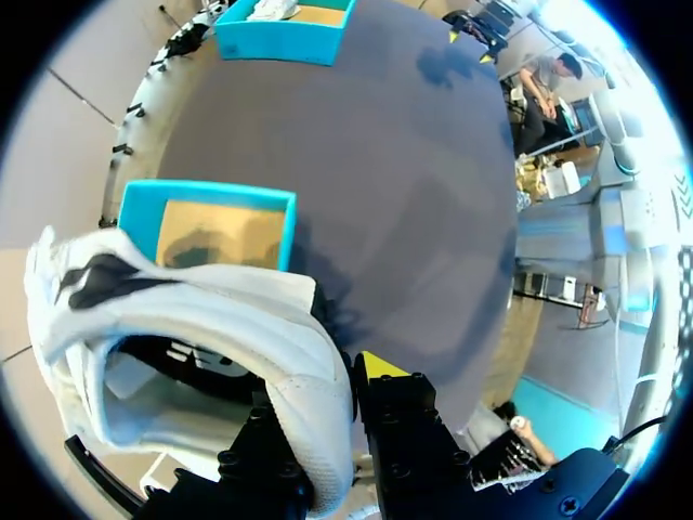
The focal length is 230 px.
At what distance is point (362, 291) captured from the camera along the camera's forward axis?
465 millimetres

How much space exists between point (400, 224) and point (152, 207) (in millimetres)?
512

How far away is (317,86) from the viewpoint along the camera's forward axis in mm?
416

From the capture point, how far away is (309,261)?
0.44 metres

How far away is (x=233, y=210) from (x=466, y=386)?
2.520 feet

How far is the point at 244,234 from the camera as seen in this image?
15.77 inches

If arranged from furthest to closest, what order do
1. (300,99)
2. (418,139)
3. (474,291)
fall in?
(474,291), (418,139), (300,99)

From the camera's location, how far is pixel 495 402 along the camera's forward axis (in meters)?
1.65

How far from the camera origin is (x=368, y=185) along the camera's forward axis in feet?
1.50

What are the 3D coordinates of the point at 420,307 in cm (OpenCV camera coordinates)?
(17.3, 9.6, 49.8)

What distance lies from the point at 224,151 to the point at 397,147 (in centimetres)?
38.0

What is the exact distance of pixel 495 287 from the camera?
1.816 feet

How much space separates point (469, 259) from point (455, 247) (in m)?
0.06

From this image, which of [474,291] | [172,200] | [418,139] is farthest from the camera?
[474,291]

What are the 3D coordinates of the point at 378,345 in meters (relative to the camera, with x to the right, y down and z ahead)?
(0.073, 0.176, 0.480)

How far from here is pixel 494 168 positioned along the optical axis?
537 mm

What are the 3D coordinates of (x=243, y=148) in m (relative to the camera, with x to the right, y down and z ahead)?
(-0.209, -0.238, 0.394)

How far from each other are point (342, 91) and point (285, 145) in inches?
8.03

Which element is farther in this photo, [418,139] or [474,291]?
[474,291]

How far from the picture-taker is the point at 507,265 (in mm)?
562

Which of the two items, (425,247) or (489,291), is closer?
(425,247)

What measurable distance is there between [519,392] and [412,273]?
2.52 meters

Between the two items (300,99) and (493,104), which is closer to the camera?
(300,99)
